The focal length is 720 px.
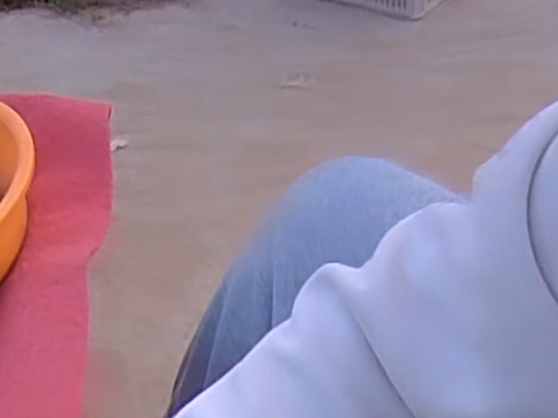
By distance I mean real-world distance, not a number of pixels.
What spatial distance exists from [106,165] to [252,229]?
62.1cm

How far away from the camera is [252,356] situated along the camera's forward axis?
36.3 centimetres

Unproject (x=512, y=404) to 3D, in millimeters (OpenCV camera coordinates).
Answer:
(94, 79, 294)

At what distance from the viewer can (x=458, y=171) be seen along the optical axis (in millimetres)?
1427

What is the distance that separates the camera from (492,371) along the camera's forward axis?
29.2cm

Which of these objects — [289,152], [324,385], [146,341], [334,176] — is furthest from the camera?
[289,152]

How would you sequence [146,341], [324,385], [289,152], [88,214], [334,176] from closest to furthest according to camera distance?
[324,385] < [334,176] < [88,214] < [146,341] < [289,152]

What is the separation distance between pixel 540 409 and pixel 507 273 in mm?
57

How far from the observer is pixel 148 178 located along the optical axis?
4.210ft

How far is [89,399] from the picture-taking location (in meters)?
0.939

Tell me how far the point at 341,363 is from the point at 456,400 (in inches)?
2.04

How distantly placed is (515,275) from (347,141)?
1.279 meters

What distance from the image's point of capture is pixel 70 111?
677mm

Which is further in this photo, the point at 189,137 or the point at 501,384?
the point at 189,137

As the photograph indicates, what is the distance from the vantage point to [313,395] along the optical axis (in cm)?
32.6

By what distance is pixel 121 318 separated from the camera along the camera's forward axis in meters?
1.035

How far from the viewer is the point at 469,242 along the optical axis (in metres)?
0.310

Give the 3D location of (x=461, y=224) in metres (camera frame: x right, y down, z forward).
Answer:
(0.079, 0.007, 0.320)

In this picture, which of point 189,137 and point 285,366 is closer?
point 285,366

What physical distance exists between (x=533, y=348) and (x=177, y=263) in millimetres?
923

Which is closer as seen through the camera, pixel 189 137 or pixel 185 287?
pixel 185 287

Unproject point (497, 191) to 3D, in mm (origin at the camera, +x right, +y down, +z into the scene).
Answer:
(91, -7, 309)

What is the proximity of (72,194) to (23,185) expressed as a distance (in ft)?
0.241
